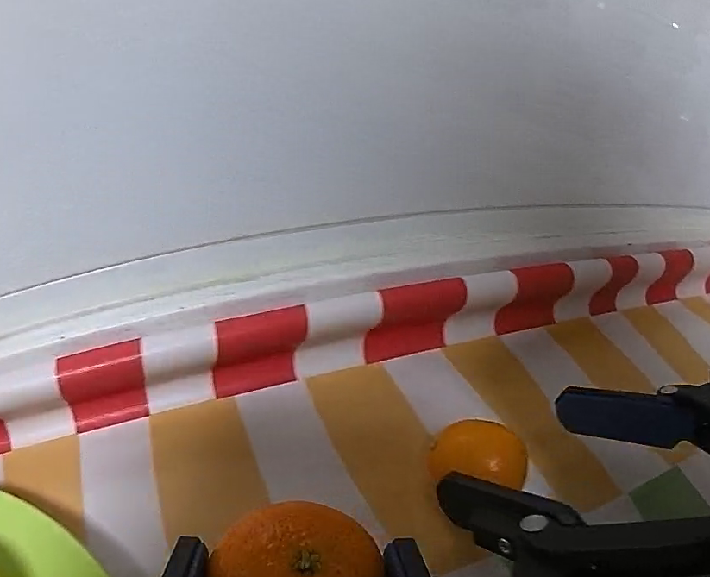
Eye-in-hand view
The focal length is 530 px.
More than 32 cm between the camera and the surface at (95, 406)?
No
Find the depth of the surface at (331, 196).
Depth: 22.6 cm.
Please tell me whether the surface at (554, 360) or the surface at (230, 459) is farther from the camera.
The more distant is the surface at (554, 360).
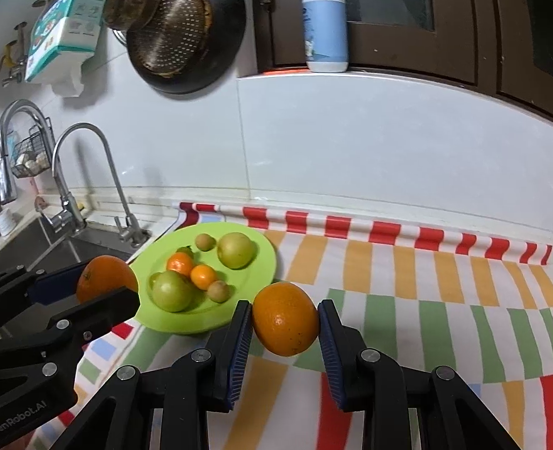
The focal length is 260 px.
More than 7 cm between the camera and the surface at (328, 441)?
Yes
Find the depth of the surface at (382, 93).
Depth: 28.6 cm.
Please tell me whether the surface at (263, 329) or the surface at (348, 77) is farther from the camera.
The more distant is the surface at (348, 77).
